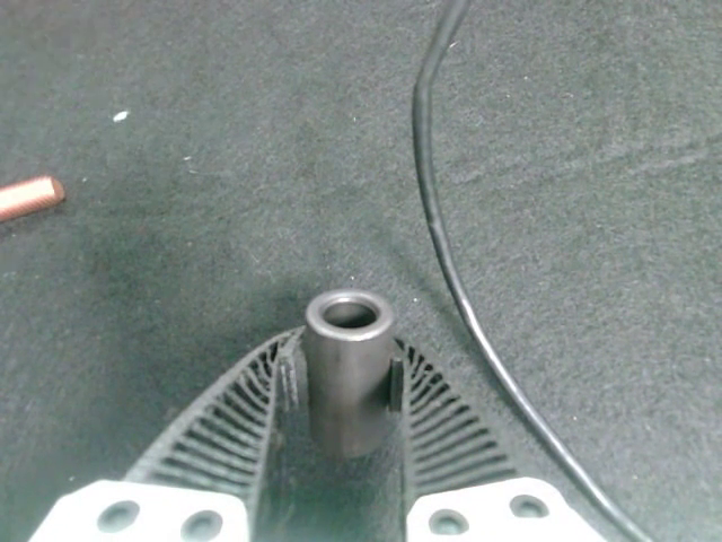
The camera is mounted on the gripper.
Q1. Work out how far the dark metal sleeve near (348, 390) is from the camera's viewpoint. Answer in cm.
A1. about 11.3 centimeters

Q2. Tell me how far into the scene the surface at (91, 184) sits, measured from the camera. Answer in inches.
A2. about 7.0 inches

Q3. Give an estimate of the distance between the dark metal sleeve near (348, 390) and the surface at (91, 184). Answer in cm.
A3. about 12.6 centimeters

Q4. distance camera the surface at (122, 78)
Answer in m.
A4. about 0.194 meters

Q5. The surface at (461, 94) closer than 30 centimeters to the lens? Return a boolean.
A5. true

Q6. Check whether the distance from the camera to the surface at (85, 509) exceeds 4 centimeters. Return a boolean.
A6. true

